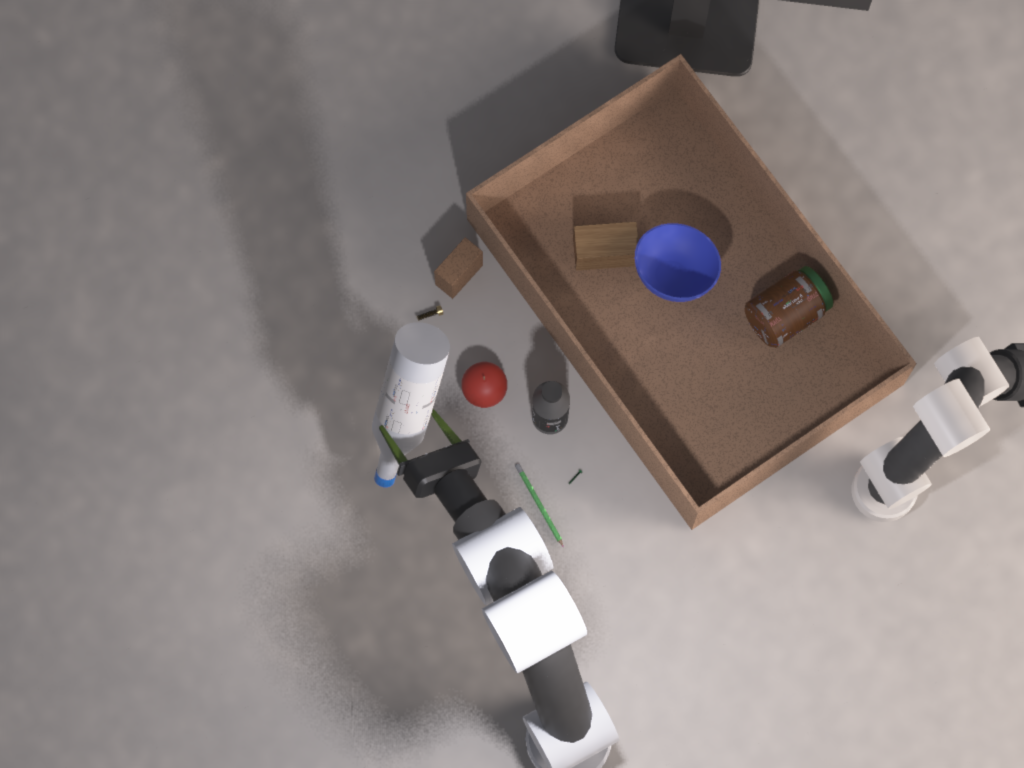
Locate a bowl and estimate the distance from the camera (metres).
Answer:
[677, 262], 3.671 metres

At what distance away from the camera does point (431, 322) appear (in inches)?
144.83

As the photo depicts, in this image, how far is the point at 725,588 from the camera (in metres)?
3.571

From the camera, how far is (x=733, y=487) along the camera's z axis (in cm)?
348.9

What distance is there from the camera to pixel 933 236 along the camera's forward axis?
371.8 centimetres

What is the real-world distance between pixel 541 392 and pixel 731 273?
39.4 cm

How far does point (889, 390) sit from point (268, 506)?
0.954 meters

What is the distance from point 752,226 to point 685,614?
2.037 feet

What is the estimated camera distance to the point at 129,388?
11.972 ft

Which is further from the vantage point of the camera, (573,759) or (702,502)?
(702,502)

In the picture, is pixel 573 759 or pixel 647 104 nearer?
pixel 573 759

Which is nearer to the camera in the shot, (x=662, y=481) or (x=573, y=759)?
(x=573, y=759)

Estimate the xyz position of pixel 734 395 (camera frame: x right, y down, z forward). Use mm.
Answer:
(340, 18, 3646)

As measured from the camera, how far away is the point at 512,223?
12.200ft

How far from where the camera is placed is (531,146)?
375.5 centimetres

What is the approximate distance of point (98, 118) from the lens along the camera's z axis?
3765 millimetres

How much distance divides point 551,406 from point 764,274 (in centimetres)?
43.2

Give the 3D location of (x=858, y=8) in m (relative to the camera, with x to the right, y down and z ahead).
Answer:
(0.534, -0.578, 3.676)

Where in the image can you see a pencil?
(539, 504)
